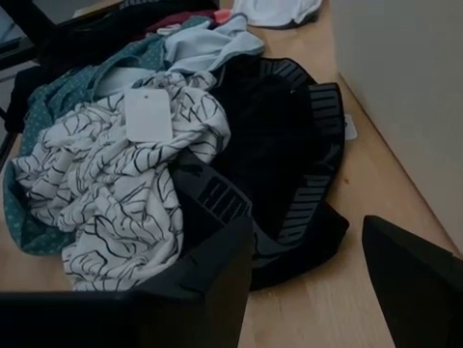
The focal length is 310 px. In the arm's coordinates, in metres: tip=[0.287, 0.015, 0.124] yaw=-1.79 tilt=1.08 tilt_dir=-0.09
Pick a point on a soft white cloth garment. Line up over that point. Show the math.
Soft white cloth garment: at (95, 180)
Where the gripper would land: (338, 330)
Gap right in the picture ≈ -0.182 m
Gap up in the picture ≈ 0.107 m
Picture right, in the arm's axes = (cos(yaw), sin(yaw)) = (cos(-1.79), sin(-1.79)) = (-0.217, -0.976)
Picture up, in the arm's axes = (-sin(yaw), cos(yaw)) = (0.976, -0.217)
Move = gap right × picture right + gap up × picture up = -0.182 × (-0.217, -0.976) + 0.107 × (0.976, -0.217) = (0.144, 0.154) m
Goal = tip + move = (0.287, 0.015) + (0.144, 0.154) = (0.431, 0.169) m
Distance to move = √(0.144² + 0.154²) = 0.211 m
Lined up already (within 0.02 m)? 0.211 ≥ 0.02, so no
